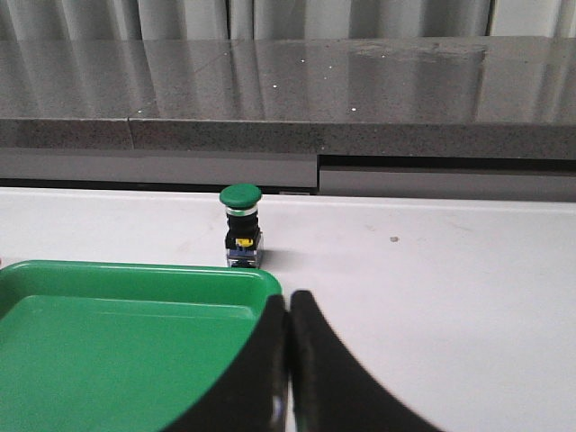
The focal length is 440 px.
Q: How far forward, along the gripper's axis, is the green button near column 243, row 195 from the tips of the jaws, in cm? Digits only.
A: 27.2
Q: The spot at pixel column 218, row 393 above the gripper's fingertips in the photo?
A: no
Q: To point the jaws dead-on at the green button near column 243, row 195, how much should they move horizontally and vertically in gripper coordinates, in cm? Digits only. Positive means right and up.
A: -4.2, -5.8
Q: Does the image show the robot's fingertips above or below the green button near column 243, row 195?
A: below
